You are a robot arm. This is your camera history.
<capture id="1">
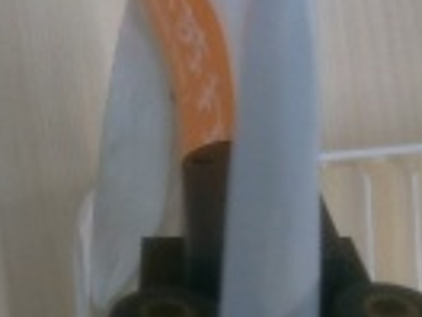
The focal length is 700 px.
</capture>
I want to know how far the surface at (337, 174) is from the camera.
28.8 cm
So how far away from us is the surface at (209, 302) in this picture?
7.8 cm
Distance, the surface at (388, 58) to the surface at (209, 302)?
29.1 cm
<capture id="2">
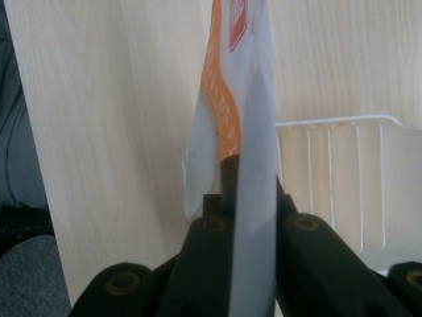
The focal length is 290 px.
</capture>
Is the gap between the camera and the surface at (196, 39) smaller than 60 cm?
yes
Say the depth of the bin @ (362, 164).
27.5 cm
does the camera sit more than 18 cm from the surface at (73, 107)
yes
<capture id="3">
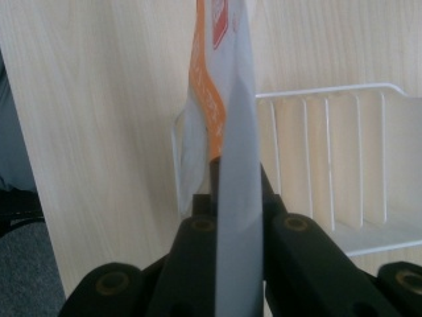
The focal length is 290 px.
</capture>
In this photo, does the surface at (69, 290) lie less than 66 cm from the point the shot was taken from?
yes
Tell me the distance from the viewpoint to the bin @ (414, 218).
26.9 cm
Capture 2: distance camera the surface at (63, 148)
30.0 cm
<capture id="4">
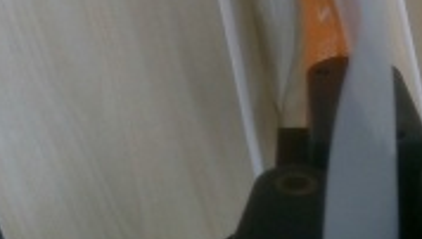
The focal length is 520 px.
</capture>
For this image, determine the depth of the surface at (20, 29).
25.6 cm
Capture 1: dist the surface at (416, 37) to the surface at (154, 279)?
29.4 cm
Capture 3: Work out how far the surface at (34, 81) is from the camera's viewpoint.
27.6 cm
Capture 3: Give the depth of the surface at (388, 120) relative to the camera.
27.2 cm
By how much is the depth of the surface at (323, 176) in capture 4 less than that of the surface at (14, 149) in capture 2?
28.0 cm
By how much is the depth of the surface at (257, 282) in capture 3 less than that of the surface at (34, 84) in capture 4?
19.0 cm
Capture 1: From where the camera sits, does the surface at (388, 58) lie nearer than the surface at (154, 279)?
no
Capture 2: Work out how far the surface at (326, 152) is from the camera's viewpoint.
27.2 cm
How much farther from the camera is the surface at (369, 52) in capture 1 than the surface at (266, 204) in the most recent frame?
27.4 cm
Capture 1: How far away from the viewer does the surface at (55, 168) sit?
31.6 cm
